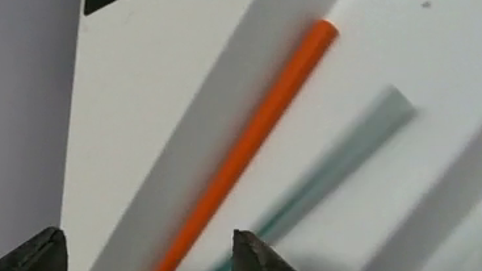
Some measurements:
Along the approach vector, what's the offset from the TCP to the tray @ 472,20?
about 1.8 inches

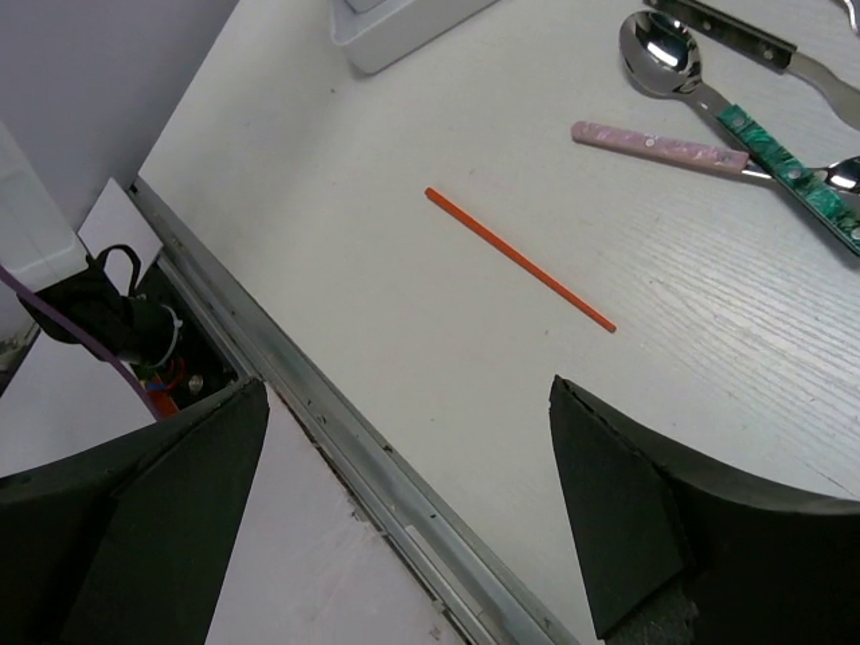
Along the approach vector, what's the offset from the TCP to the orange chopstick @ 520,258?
about 7.5 inches

